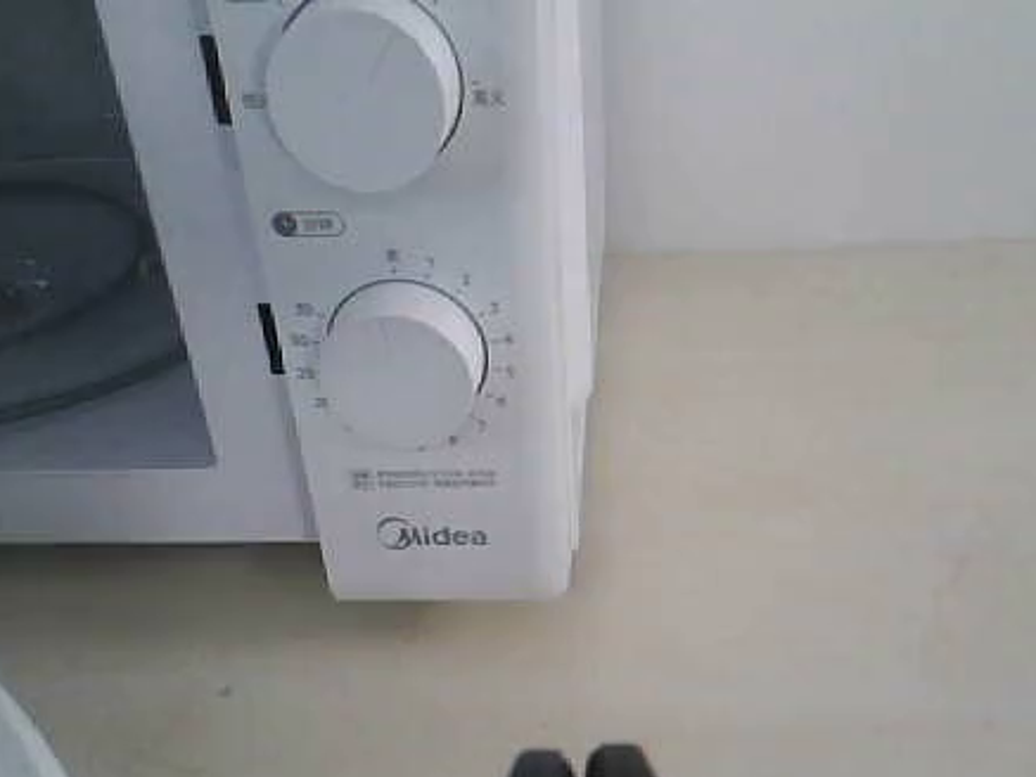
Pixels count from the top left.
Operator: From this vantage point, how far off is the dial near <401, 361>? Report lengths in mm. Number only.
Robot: 327
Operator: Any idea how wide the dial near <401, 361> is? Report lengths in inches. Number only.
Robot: 1.8
